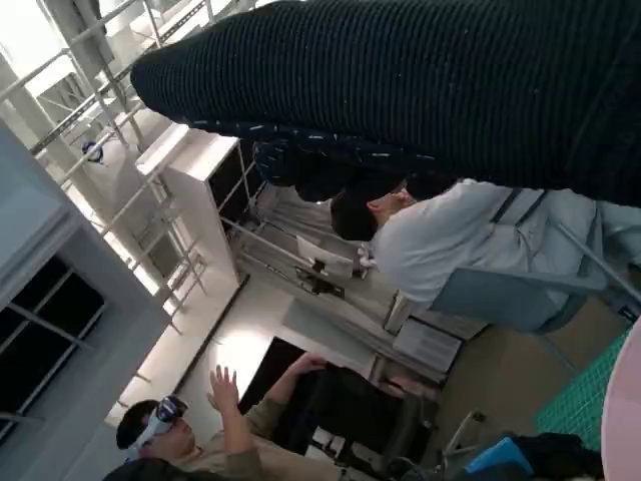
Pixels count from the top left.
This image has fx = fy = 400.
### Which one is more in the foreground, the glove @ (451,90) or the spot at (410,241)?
The glove @ (451,90).

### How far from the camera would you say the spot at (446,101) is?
6.5 cm.

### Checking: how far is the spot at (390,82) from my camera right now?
6.8 cm.

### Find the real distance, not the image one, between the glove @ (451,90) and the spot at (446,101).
0.2 cm.

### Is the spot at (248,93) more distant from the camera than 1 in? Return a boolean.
True

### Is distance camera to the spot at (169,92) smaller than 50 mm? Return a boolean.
False

